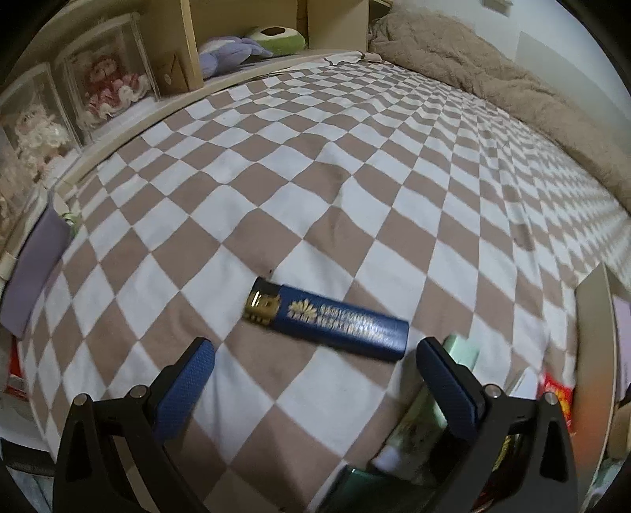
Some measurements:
Prompt: Would 'it's to the right of the blue lighter at <329, 319>' be a correct hint for locating the pale green lighter at <463, 351> in this photo?
Response: yes

Prompt: Using pixel coordinates with the origin at the top-left corner, does the pale green lighter at <463, 351> have a larger x value than the blue lighter at <329, 319>?
Response: yes

